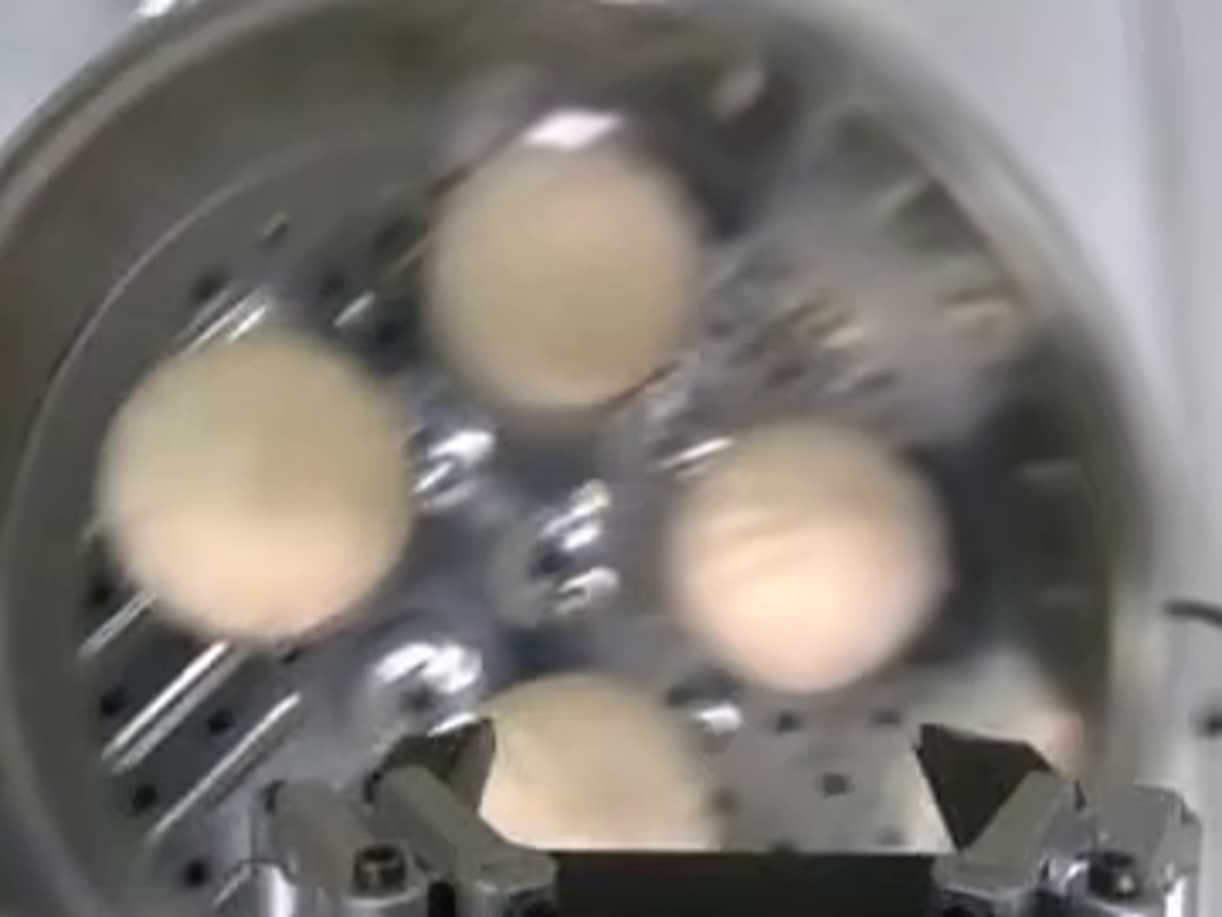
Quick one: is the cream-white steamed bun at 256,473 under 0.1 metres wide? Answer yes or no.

Yes

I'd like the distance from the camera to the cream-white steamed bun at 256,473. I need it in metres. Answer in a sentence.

Seen from the camera, the cream-white steamed bun at 256,473 lies at a depth of 0.264 metres.

